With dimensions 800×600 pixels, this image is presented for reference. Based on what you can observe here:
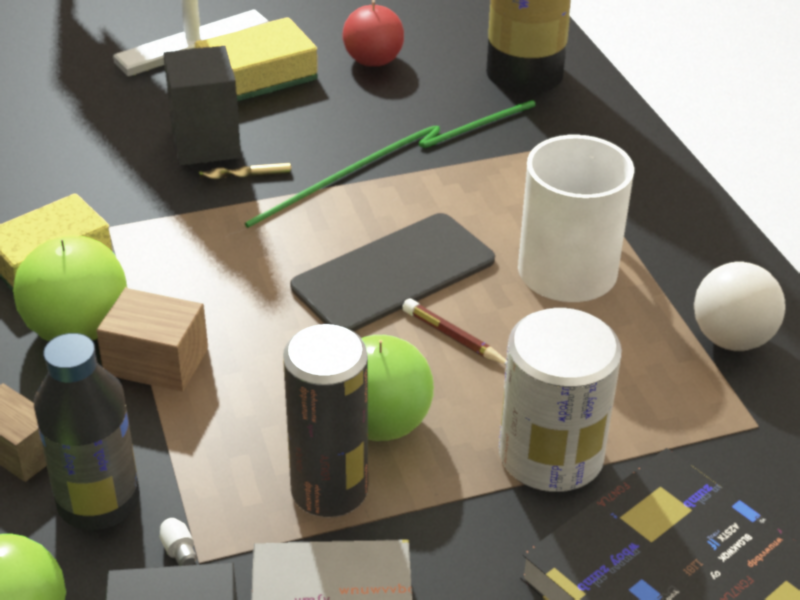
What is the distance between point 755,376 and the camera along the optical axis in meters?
1.04

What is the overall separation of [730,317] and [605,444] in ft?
0.50

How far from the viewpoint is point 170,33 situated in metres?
1.41

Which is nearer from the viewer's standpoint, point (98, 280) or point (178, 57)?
point (98, 280)

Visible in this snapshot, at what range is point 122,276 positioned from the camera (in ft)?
3.42

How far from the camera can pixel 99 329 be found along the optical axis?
1002 millimetres

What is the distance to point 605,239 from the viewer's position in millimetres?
1068

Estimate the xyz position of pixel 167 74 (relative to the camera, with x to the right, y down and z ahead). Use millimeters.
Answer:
(-202, -195, 1200)

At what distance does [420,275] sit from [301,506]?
254 millimetres

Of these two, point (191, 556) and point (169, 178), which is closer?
point (191, 556)

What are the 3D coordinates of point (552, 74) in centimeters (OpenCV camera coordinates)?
(14.6, -21.6, 132.8)

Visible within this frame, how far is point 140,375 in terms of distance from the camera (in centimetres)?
102.1

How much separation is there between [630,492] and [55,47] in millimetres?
778

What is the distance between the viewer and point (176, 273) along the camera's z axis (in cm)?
112.2

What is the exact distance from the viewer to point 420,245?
44.90 inches

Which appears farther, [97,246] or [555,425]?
[97,246]

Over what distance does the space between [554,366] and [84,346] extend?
29.6 cm
